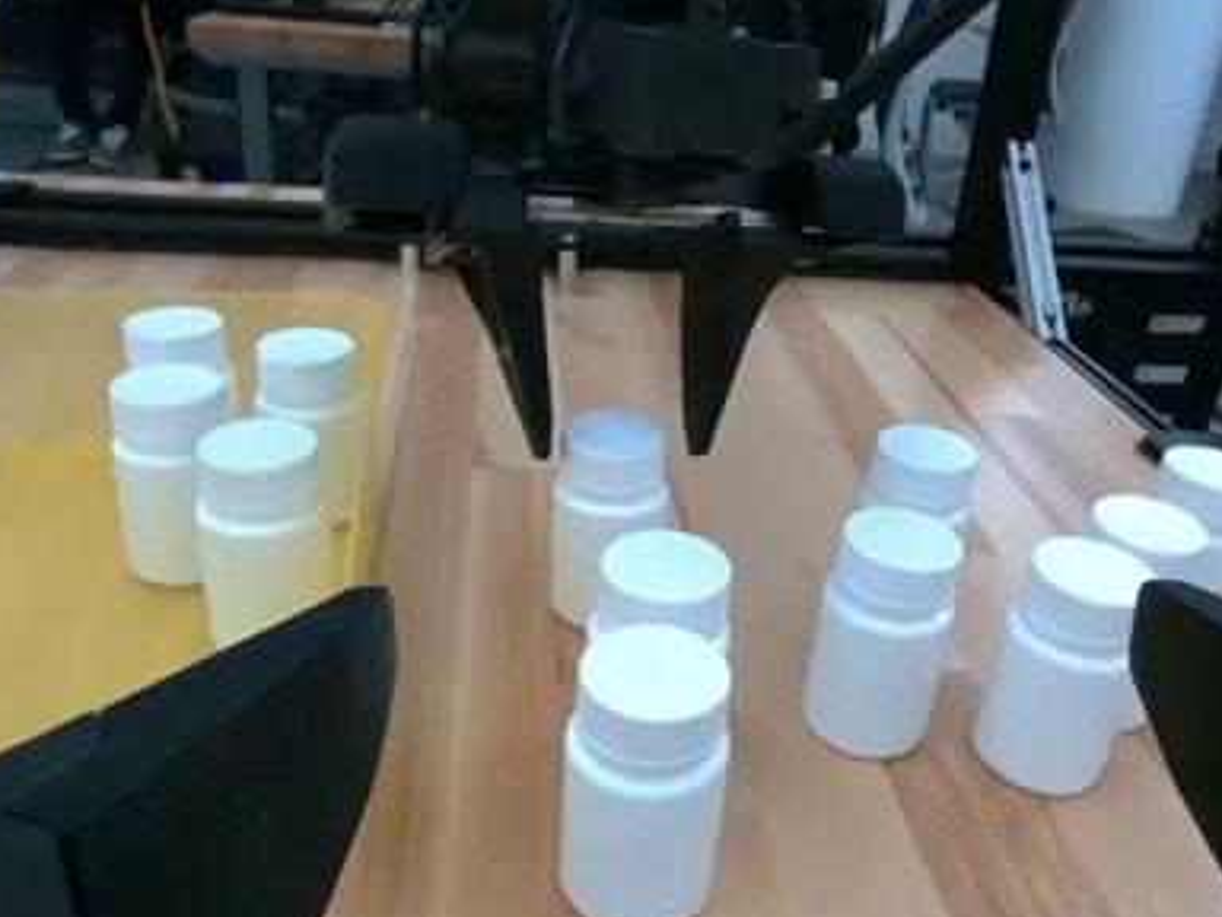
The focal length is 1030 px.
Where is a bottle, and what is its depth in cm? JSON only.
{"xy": [650, 727], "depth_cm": 22.6}
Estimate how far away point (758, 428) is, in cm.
52.6
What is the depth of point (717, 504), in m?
0.451
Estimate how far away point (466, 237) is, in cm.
29.2
